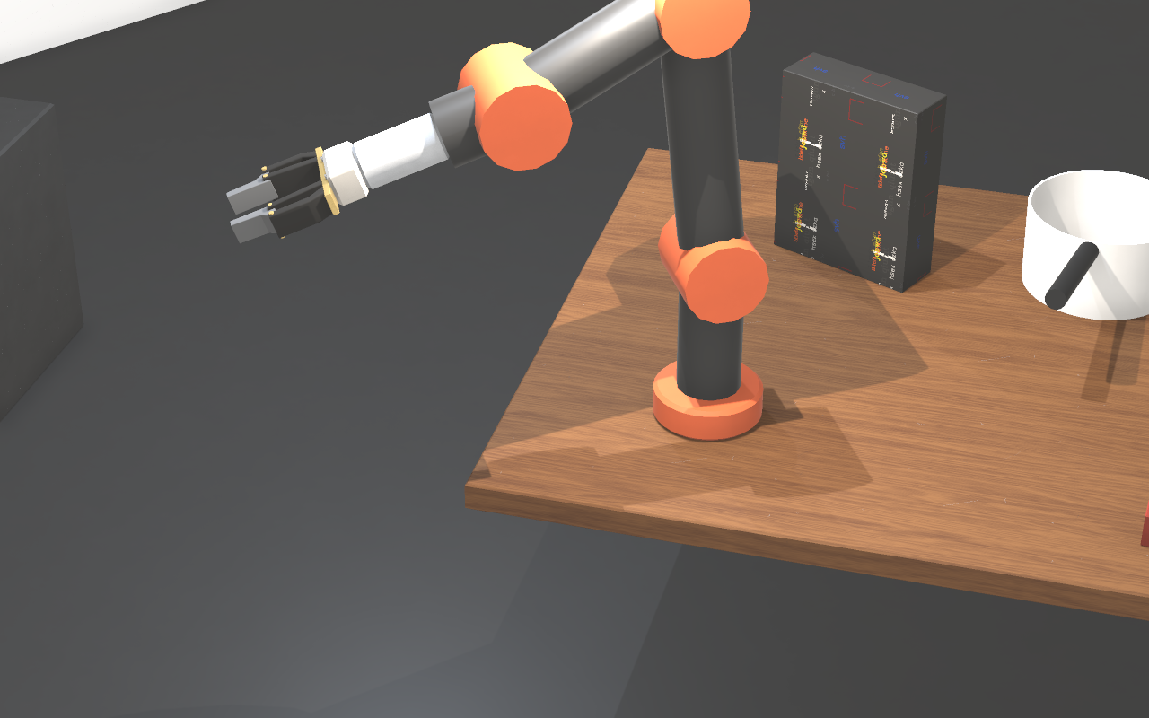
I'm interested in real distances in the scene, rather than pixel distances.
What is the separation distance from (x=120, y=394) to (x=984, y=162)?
1.612 meters

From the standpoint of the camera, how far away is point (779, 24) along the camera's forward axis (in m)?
4.672

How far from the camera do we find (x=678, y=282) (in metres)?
2.247

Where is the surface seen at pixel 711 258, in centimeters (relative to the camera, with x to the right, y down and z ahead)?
(13.0, -9.6, 221.1)

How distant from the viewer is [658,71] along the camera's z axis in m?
4.490

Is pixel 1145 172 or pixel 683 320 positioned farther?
pixel 1145 172

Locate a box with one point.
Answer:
(858, 170)

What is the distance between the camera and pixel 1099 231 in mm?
2638

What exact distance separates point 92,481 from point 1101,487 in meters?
1.625

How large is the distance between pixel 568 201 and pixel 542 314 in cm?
38.0

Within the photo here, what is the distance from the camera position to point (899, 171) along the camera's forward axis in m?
2.491

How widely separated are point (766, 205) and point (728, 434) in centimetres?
49.4

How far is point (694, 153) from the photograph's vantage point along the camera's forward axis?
2.167 m

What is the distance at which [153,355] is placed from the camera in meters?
3.627

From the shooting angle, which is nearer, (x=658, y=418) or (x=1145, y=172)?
(x=658, y=418)

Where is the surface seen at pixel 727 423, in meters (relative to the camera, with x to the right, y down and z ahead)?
(0.152, 0.064, 2.308)

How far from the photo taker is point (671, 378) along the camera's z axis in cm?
235.3

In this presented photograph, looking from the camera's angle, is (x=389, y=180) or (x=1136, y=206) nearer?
(x=389, y=180)
